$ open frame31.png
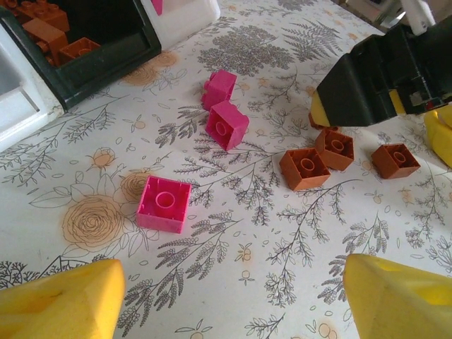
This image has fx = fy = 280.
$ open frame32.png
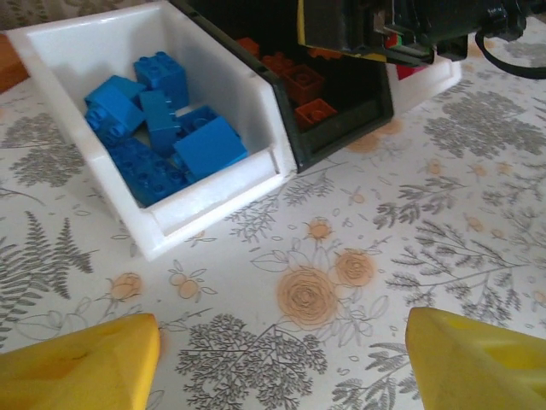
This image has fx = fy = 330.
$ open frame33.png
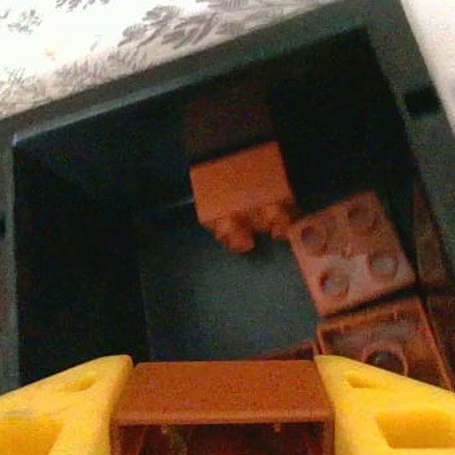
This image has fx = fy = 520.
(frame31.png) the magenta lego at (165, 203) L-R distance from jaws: 2 inches left
